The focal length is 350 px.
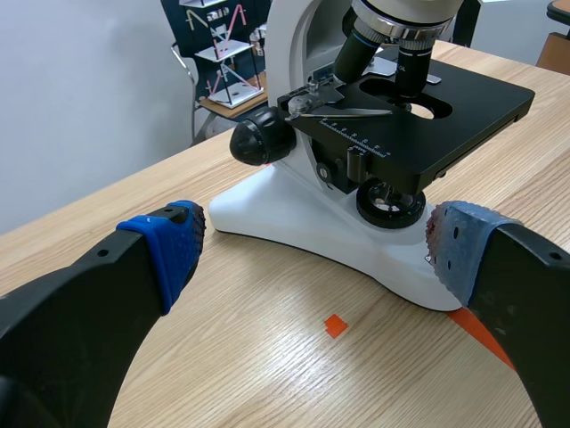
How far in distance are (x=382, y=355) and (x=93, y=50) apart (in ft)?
4.065

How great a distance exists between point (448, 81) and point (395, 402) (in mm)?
265

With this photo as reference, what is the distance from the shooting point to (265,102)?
1.264m

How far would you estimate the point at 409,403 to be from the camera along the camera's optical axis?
28.8 cm

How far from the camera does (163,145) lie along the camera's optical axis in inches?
56.70

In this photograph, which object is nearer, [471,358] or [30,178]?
[471,358]

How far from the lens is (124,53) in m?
1.175

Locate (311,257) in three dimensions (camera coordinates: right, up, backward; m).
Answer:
(0.027, -0.042, -0.402)

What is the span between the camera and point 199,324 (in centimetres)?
35.7

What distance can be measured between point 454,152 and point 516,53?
136.9 centimetres

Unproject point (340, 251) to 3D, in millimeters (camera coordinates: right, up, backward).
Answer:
(53, -31, -357)

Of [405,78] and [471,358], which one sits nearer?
[405,78]

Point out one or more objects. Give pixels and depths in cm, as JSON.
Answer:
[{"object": "microscope", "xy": [356, 152], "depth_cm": 22.9}]

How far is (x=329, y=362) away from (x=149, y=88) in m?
1.286

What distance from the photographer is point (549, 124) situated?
533mm

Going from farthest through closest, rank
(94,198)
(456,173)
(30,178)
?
(30,178)
(94,198)
(456,173)

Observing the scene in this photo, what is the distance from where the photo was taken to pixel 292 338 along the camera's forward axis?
1.107 ft

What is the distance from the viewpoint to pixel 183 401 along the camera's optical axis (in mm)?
307
